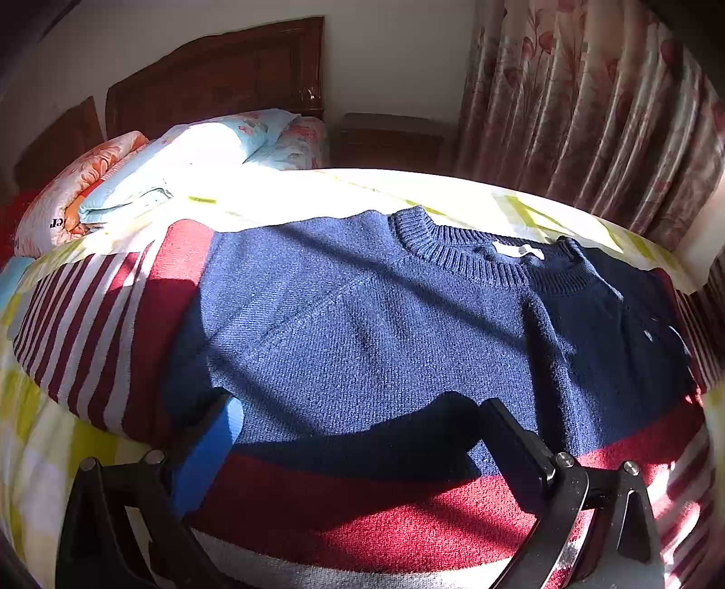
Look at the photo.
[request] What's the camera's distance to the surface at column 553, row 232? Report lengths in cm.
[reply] 20.3cm
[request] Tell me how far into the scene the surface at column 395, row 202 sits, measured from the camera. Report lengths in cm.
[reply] 20.7cm
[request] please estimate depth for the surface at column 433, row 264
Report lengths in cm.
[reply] 16.2cm
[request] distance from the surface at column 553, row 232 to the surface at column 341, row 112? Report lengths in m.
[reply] 1.411m
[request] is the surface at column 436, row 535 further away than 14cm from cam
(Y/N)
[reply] N
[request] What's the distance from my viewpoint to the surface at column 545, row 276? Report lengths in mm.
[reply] 158mm
